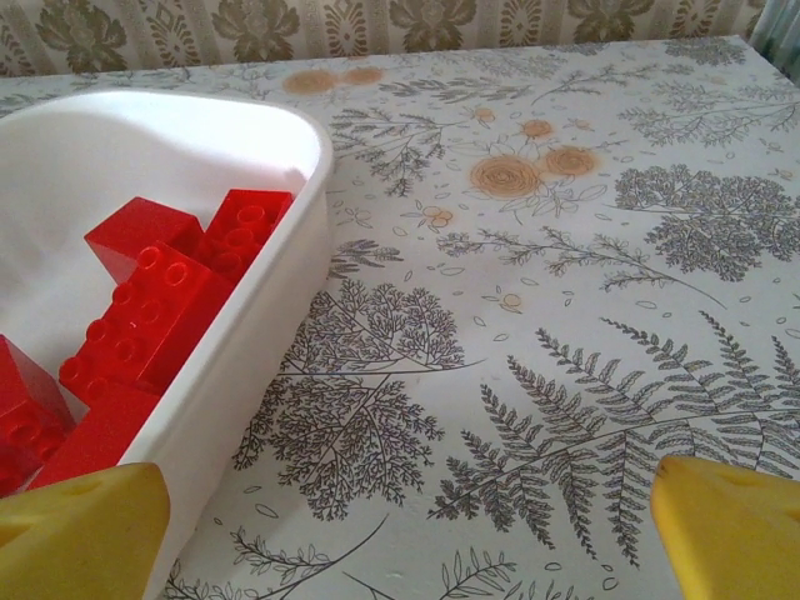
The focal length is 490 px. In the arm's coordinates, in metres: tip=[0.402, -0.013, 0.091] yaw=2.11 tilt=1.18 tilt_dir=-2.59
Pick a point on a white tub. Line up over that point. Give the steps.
White tub: pixel (81, 153)
Spot straight below the gripper: (420, 582)
Gap right in the image ≈ -0.159 m
Gap up in the image ≈ 0.179 m
Image right, in the arm's axes = (cos(yaw), sin(yaw)) = (cos(2.11), sin(2.11)) = (-0.513, 0.858)
Image up, in the arm's axes = (-sin(yaw), cos(yaw)) = (-0.858, -0.513)
Move = gap right × image right + gap up × image up = -0.159 × (-0.513, 0.858) + 0.179 × (-0.858, -0.513) = (-0.072, -0.228) m
New position = tip + move = (0.402, -0.013) + (-0.072, -0.228) = (0.330, -0.241) m
Distance to move = √((-0.072)² + (-0.228)²) = 0.239 m
Already lined up (within 0.02 m)? 0.239 ≥ 0.02, so no
